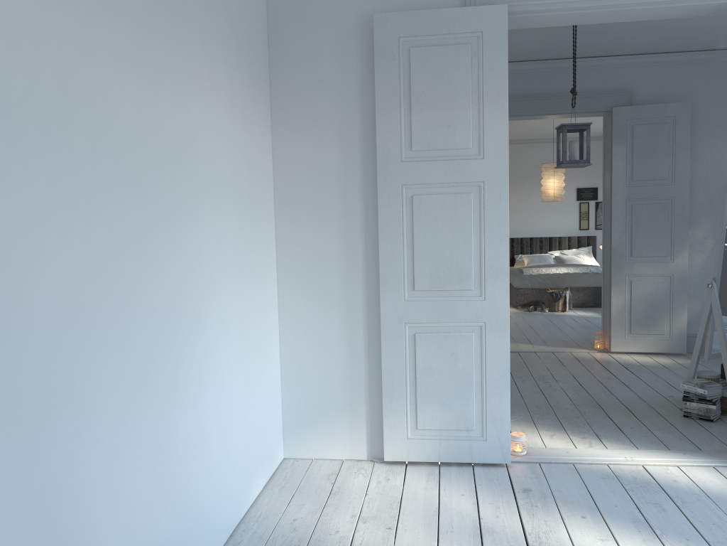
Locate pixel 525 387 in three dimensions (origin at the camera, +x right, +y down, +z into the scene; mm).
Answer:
(1268, 804, 4941)

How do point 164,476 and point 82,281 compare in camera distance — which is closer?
point 82,281

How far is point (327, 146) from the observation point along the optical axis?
11.0 feet

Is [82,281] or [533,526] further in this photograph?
[533,526]

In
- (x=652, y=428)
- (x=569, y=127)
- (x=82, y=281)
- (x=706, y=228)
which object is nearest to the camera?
(x=82, y=281)

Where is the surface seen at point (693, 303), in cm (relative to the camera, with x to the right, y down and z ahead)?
(317, 19, 606)

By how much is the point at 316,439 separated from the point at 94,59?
2.38 m

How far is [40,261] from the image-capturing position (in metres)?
1.43

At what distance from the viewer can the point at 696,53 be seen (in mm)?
5770

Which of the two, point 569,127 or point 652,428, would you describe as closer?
point 652,428

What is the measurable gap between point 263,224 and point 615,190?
4063 millimetres

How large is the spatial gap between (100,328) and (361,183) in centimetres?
192

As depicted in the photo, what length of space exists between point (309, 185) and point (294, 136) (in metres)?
0.27

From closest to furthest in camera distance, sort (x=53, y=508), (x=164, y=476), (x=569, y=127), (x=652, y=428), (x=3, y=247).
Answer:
(x=3, y=247) → (x=53, y=508) → (x=164, y=476) → (x=652, y=428) → (x=569, y=127)

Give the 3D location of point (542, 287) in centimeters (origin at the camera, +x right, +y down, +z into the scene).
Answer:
(272, 5, 956)

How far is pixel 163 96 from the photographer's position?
2.07 m

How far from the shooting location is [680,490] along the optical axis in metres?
2.97

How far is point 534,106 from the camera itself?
19.8ft

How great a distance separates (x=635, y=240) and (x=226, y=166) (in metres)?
4.58

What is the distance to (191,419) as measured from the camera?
7.40ft

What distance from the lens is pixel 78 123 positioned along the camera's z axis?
158 centimetres

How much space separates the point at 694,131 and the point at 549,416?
3.46m

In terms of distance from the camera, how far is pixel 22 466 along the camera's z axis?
1353mm
